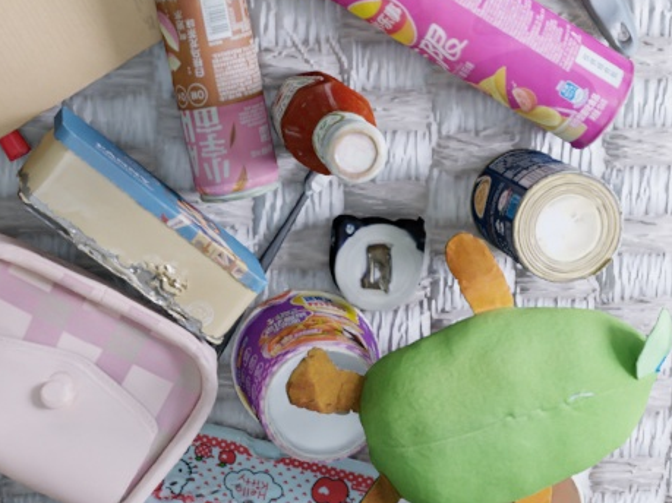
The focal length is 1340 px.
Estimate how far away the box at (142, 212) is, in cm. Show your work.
Endpoints: (33, 147), (245, 310)
Real size ≈ 17.5 cm
Size in pixels = √((245 - 33)² + (310 - 147)²) = 267 px
Distance = focal length · real size / size in pixels = 1340 · 17.5 / 267 = 87.8 cm
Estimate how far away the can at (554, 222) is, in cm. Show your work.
Endpoints: (475, 180), (616, 249)
Real size ≈ 10.6 cm
Size in pixels = √((616 - 475)² + (249 - 180)²) = 157 px
Distance = focal length · real size / size in pixels = 1340 · 10.6 / 157 = 90.5 cm
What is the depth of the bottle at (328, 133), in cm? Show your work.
Endpoints: (276, 131), (380, 131)
Real size ≈ 6.4 cm
Size in pixels = 380 - 276 = 104 px
Distance = focal length · real size / size in pixels = 1340 · 6.4 / 104 = 82.5 cm
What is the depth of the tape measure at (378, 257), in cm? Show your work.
Endpoints: (329, 262), (427, 262)
Real size ≈ 6.9 cm
Size in pixels = 427 - 329 = 98 px
Distance = focal length · real size / size in pixels = 1340 · 6.9 / 98 = 94.3 cm
